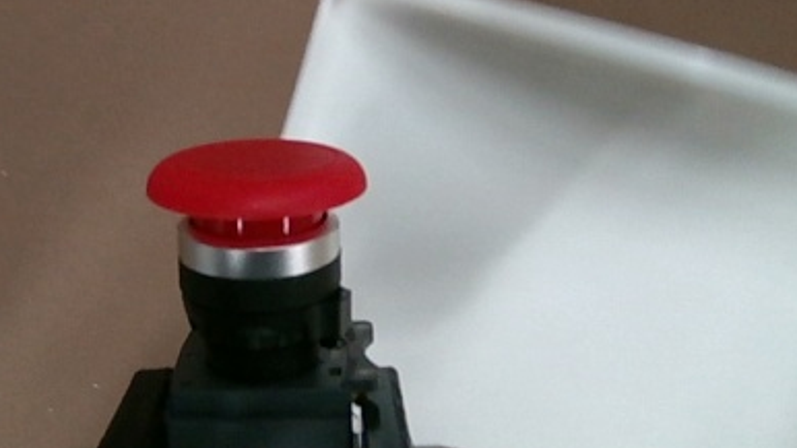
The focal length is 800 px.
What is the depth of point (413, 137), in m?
0.26
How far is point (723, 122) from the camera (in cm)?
26.6
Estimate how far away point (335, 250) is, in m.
0.14
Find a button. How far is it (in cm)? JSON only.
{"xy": [257, 190], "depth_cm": 13.3}
